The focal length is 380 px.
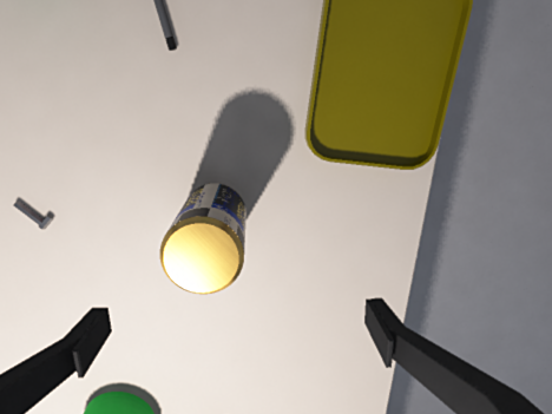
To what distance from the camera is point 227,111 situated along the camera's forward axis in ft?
1.254

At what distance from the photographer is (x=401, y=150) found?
401 millimetres

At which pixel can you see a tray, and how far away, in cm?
(386,61), 37.6 cm

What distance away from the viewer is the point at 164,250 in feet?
0.952

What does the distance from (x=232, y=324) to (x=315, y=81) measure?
0.285 meters

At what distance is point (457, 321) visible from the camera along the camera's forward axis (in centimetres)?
134.0

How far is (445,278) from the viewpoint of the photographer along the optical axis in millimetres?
1290

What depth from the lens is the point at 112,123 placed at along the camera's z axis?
37.8 cm

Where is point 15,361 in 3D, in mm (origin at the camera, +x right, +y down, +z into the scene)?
(-315, 187, 448)

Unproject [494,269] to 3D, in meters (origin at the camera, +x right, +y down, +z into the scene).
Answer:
(0.720, 0.207, 1.291)

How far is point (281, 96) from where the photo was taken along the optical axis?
0.382 meters

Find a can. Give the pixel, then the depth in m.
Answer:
(205, 241), 0.290 m

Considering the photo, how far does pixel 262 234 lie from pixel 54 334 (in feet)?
0.902

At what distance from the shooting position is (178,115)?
38.0cm

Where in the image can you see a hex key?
(34, 216)
